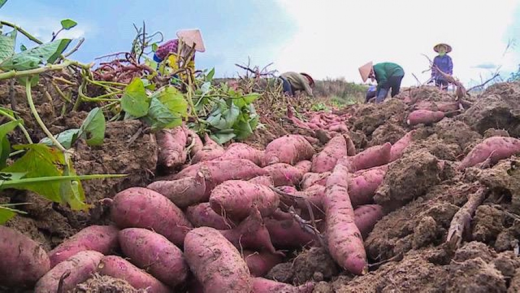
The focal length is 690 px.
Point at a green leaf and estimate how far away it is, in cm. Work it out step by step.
Position in the image: (64, 138)
Endpoints: (39, 142), (79, 134)
Span in the image = sqrt((79 - 39)**2 + (142 - 134)**2) = 41 px
Physical span ~ 7.5 cm
Distance from the camera = focal length * physical span / span in the image = 690 * 7.5 / 41 = 126.2 cm
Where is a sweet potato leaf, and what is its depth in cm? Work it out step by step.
Position in the image: (135, 99)
Endpoints: (134, 78), (136, 117)
Span in the image = sqrt((136 - 134)**2 + (117 - 78)**2) = 39 px
Physical span ~ 8.1 cm
Distance from the camera = focal length * physical span / span in the image = 690 * 8.1 / 39 = 143.3 cm
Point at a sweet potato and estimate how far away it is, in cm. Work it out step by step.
Position in the image: (343, 224)
Endpoints: (334, 168), (354, 273)
Span in the image = sqrt((354 - 334)**2 + (273 - 168)**2) = 107 px
Physical span ~ 20.0 cm
Distance from the camera = focal length * physical span / span in the image = 690 * 20.0 / 107 = 129.0 cm
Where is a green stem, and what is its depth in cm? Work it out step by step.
Position in the image: (39, 119)
Endpoints: (25, 77), (64, 153)
Span in the image = sqrt((64 - 25)**2 + (153 - 77)**2) = 85 px
Physical span ~ 14.7 cm
Distance from the camera = focal length * physical span / span in the image = 690 * 14.7 / 85 = 119.3 cm
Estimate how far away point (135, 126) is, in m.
1.43
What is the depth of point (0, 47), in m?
1.22
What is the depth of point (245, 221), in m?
1.30
